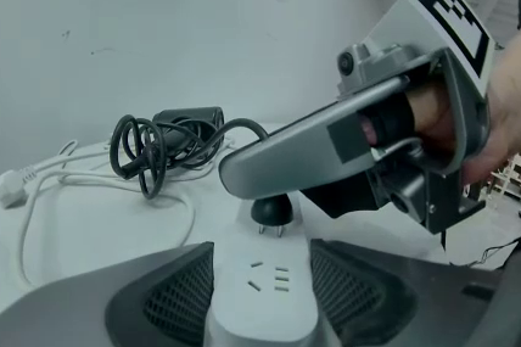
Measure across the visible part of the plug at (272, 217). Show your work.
Actual size ≈ 2.6 cm
Edges: (254, 221), (292, 213)
Apparent size = √((292 − 254)² + (221 − 213)²) = 39 px
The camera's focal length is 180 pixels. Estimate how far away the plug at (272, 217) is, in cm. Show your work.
Depth = focal length × actual size ÷ apparent size = 180 × 2.6 ÷ 39 = 12.0 cm
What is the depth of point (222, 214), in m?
0.178
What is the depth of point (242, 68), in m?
0.554
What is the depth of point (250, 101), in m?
0.624
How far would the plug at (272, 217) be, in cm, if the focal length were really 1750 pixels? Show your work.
Depth = focal length × actual size ÷ apparent size = 1750 × 2.6 ÷ 39 = 116.7 cm
